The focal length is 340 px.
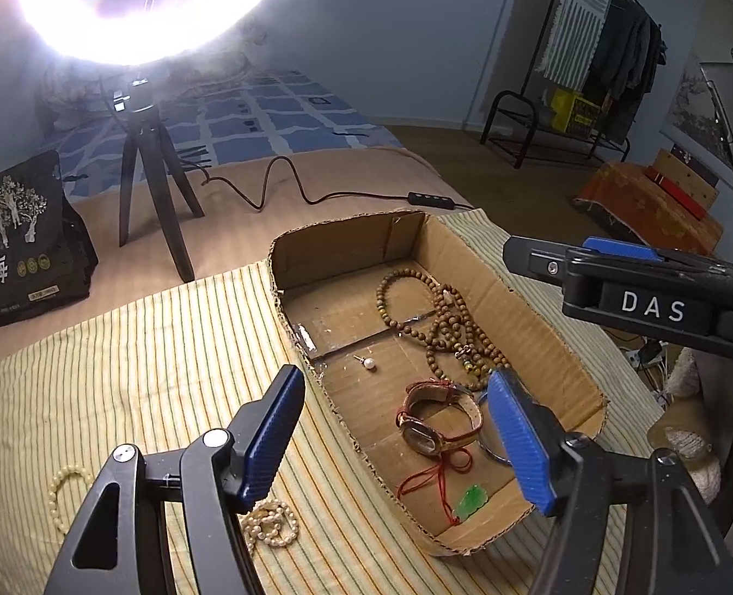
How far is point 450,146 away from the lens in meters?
1.62

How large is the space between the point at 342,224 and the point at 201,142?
486mm

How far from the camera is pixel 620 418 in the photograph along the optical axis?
252 millimetres

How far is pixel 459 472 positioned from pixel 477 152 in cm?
178.3

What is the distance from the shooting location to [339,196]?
1.468 feet

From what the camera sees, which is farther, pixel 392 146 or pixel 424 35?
pixel 424 35

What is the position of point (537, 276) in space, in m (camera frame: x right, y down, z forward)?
(0.076, -0.009, 0.135)

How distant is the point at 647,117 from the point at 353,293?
10.893 feet

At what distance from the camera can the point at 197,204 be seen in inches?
14.62

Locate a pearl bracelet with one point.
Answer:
(273, 525)

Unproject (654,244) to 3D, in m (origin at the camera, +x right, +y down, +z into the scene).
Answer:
(1.252, -0.221, 1.050)

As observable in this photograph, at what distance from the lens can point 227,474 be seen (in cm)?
6.8

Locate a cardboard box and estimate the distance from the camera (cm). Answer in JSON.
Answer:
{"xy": [550, 340], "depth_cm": 23.9}

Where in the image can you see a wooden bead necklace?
(447,324)

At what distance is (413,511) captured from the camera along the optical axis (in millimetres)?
186

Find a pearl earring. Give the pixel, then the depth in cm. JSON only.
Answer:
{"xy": [369, 362], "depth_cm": 26.4}

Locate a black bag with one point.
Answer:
(11, 247)

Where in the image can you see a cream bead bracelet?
(66, 492)

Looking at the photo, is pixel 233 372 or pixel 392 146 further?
pixel 392 146

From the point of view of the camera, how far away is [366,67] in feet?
4.62

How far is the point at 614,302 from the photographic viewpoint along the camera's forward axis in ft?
0.27

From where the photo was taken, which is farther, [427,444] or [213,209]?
[213,209]

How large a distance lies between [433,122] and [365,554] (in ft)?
6.81
